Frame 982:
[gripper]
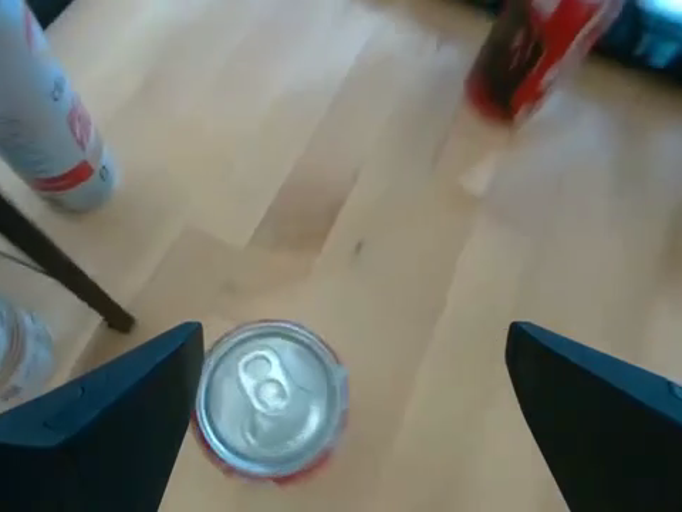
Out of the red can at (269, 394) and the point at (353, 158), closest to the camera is the red can at (269, 394).
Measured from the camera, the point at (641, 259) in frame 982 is 361 mm away.
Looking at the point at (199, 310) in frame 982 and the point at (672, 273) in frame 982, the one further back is the point at (672, 273) in frame 982.
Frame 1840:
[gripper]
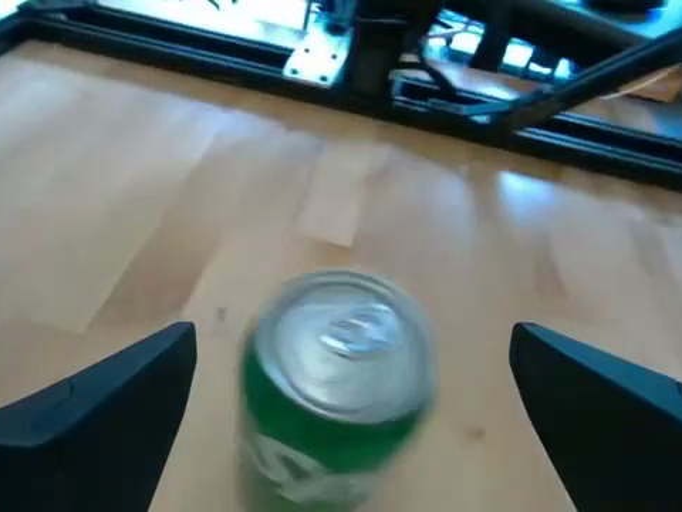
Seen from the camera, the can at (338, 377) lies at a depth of 139 mm.
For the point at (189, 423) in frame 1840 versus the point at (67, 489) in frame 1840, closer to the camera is the point at (67, 489) in frame 1840.
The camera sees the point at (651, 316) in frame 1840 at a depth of 352 mm.
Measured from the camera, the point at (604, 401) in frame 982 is 77 mm away.
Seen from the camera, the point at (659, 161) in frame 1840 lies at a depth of 478 mm.
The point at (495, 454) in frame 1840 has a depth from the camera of 256 mm.
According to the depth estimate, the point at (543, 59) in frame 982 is 321 mm from the camera.
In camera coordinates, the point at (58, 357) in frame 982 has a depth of 232 mm.
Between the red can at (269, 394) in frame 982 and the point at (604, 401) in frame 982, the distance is 116 mm.
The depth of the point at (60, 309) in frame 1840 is 262 mm.
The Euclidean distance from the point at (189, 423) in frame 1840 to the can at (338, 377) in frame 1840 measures 133 mm.
